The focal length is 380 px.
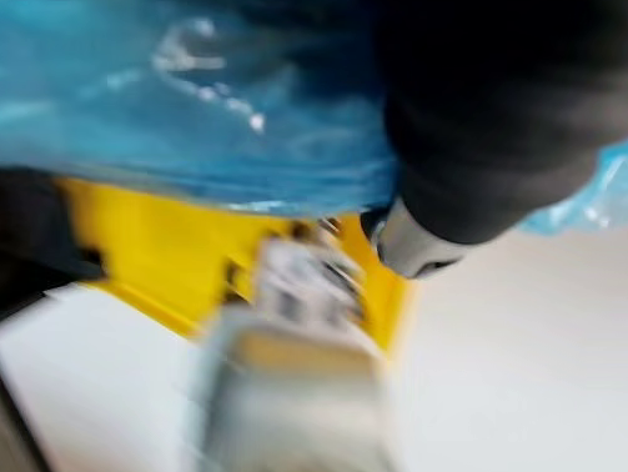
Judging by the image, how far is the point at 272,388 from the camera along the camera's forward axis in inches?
3.91

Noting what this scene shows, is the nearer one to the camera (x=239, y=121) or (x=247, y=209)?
(x=239, y=121)

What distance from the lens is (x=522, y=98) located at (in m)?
0.052

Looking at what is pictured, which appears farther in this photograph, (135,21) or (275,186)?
(275,186)

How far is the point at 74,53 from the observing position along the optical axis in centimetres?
7.9

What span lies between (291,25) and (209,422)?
0.099m

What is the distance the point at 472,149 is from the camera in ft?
0.200

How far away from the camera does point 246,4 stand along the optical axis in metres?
0.071

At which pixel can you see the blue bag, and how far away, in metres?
[135, 71], 0.081 metres

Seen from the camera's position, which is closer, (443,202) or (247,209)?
(443,202)

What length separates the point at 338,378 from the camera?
0.334 ft

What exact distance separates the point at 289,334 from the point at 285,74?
0.237 feet

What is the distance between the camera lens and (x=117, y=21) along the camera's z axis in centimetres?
7.4

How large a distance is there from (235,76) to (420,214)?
0.048 metres

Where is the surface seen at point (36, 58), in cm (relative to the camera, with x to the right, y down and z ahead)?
(-5.2, -3.4, 7.8)

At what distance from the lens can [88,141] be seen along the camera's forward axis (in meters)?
0.092

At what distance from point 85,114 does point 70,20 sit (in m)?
0.020

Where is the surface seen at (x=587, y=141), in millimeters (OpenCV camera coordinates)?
(45, -15, 56)
